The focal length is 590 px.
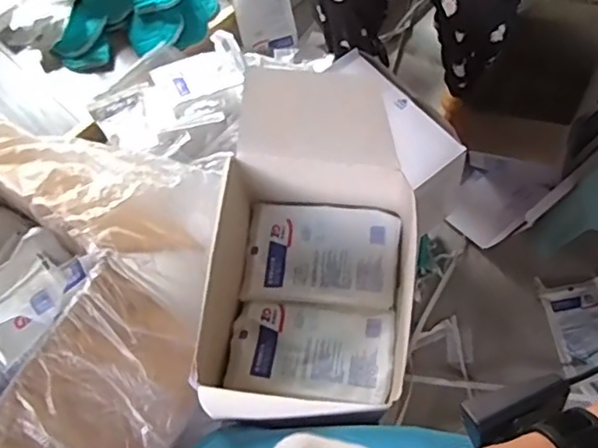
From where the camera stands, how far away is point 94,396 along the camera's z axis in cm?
60.4

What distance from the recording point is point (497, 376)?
1.045 m

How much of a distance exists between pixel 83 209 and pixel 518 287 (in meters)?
0.824

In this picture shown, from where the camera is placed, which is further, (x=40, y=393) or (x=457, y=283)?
(x=457, y=283)

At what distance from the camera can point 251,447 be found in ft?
1.867

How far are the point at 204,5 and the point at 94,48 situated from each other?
9.78 inches

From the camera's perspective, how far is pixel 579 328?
1.061 m

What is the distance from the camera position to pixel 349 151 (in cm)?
67.1

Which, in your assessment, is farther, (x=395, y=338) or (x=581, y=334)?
(x=581, y=334)

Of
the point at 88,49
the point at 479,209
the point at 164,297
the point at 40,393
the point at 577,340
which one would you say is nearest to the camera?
the point at 40,393

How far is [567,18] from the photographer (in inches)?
48.45

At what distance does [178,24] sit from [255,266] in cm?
76.2

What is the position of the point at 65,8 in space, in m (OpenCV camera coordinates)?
(-0.475, -0.439, 1.315)

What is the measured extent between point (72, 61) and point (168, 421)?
3.025ft

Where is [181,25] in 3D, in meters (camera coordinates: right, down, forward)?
(-0.240, -0.410, 1.301)

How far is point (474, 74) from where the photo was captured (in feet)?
3.537

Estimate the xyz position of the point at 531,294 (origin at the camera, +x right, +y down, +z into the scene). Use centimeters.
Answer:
(45.8, 13.9, 111.0)

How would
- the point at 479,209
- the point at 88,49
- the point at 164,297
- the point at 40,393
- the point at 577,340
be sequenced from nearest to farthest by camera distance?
the point at 40,393
the point at 164,297
the point at 577,340
the point at 479,209
the point at 88,49

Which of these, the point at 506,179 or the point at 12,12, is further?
the point at 12,12

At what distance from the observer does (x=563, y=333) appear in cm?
105.7

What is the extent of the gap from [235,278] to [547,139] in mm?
650

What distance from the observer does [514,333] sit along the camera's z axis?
3.564 feet

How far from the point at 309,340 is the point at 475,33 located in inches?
22.68
